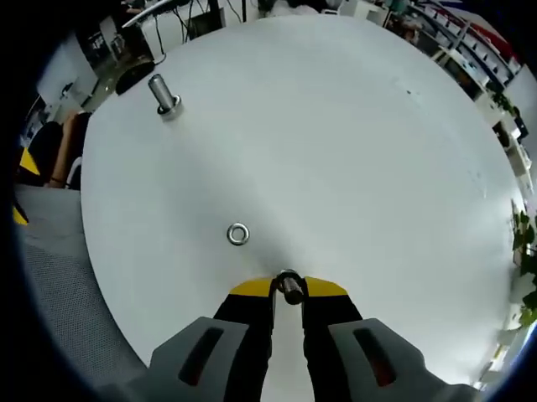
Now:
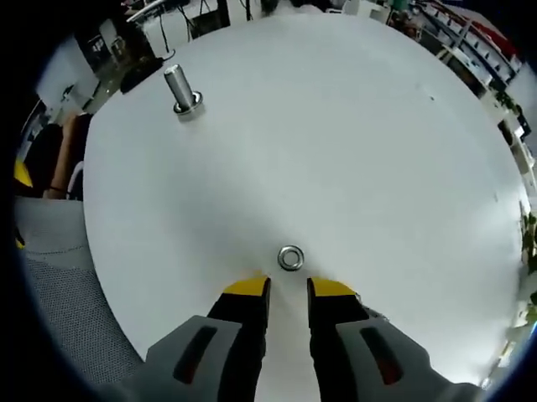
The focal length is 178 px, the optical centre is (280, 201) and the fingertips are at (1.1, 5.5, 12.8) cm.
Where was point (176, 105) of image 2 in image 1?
[159, 107]
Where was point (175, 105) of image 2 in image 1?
[159, 107]
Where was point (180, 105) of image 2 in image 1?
[163, 107]
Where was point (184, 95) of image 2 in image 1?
[165, 99]
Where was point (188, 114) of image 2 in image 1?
[169, 114]
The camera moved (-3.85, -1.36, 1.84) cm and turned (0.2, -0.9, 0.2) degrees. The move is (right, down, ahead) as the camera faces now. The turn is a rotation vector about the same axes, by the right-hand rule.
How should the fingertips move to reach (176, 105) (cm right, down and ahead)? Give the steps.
Same point in image 1: (159, 107)
Lens distortion: too large to triangulate
Estimated depth ≈ 15.5 cm
Right of the camera ≈ -11.9 cm
Down from the camera ≈ -10.9 cm
From the fingertips = (right, down, depth) - fingertips = (-11.9, -10.9, 15.5) - (1.1, 5.5, 12.8) = (-13.0, -16.4, 2.7) cm
Between the fingers? no
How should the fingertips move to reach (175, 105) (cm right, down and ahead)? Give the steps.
Same point in image 1: (159, 107)
Lens distortion: too large to triangulate
Estimated depth ≈ 15.6 cm
Right of the camera ≈ -12.1 cm
Down from the camera ≈ -11.1 cm
From the fingertips = (right, down, depth) - fingertips = (-12.1, -11.1, 15.6) - (1.1, 5.5, 12.8) = (-13.2, -16.6, 2.8) cm
Between the fingers? no
